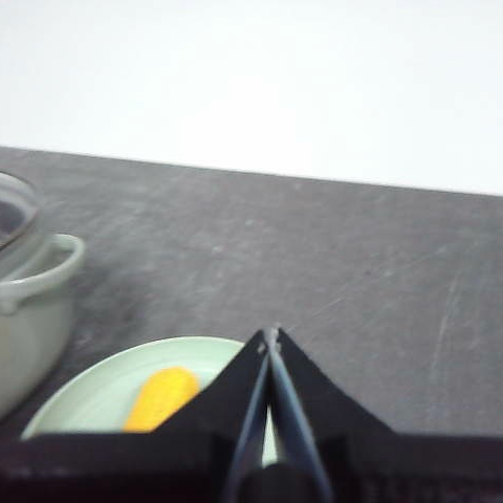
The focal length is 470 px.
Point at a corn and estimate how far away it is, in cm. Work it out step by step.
Location: (170, 388)
Edge pixels: (124, 426), (190, 371)
Span in pixels = √((190 − 124)² + (426 − 371)²) = 86 px
True span ≈ 5.9 cm
Depth = focal length × true span ÷ span in pixels = 470 × 5.9 ÷ 86 = 32.2 cm
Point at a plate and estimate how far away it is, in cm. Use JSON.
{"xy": [95, 402], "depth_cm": 36.1}
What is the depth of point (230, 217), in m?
0.67
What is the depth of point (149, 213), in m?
0.68
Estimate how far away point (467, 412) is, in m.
0.37
